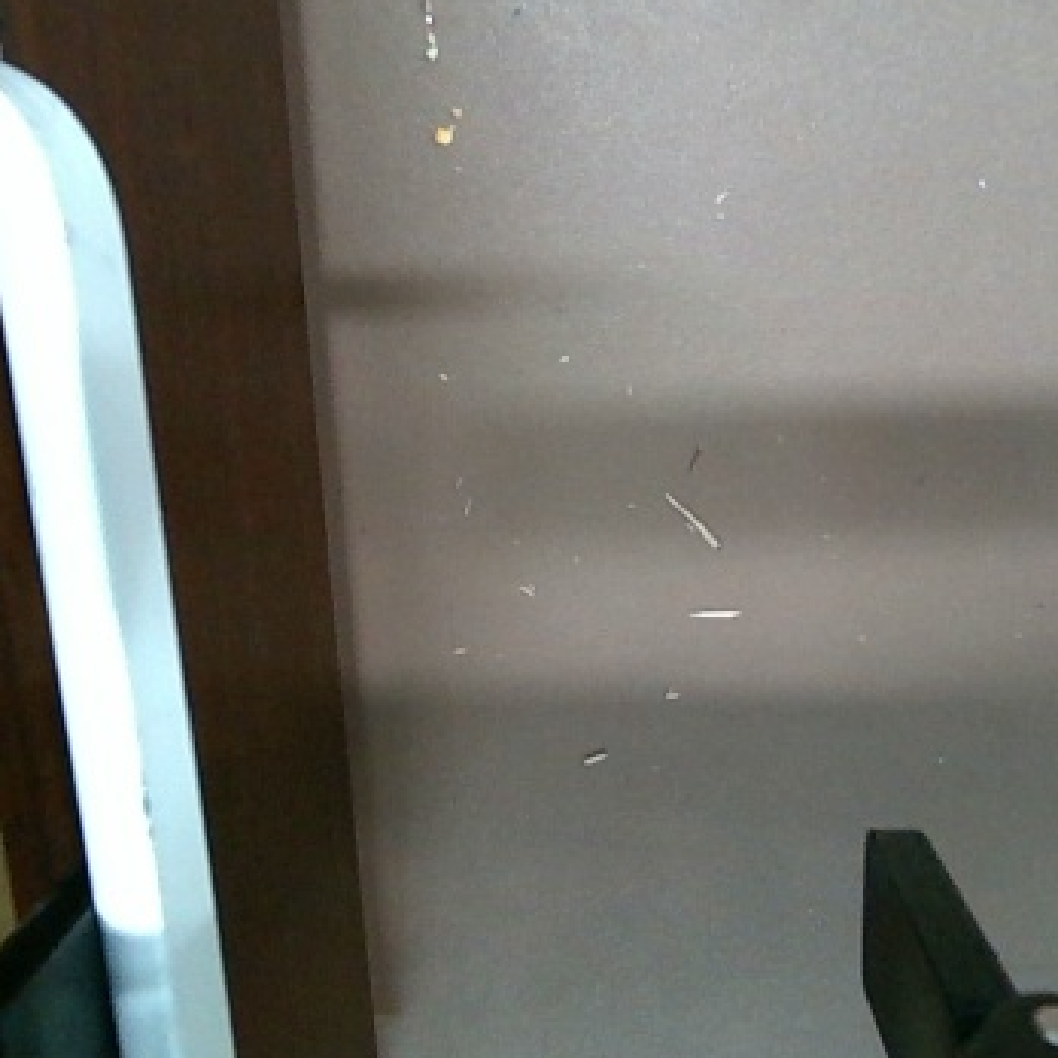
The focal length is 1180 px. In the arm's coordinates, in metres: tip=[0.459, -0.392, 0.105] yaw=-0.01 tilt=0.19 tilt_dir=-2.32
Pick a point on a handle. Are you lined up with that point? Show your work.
Handle: at (31, 165)
Going straight down, the gripper lands at: (611, 570)
Gap right in the image ≈ -0.038 m
Gap up in the image ≈ 0.096 m
Image right, in the arm's axes = (cos(yaw), sin(yaw)) = (cos(-0.01), sin(-0.01)) = (1.000, -0.010)
Image up, in the arm's axes = (-sin(yaw), cos(yaw)) = (0.010, 1.000)
Move = gap right × image right + gap up × image up = -0.038 × (1.000, -0.010) + 0.096 × (0.010, 1.000) = (-0.037, 0.096) m
Goal = tip + move = (0.459, -0.392) + (-0.037, 0.096) = (0.422, -0.296) m
Length of the move = √((-0.037)² + 0.096²) = 0.103 m
Lined up (within 0.02 m)? 0.103 ≥ 0.02, so no
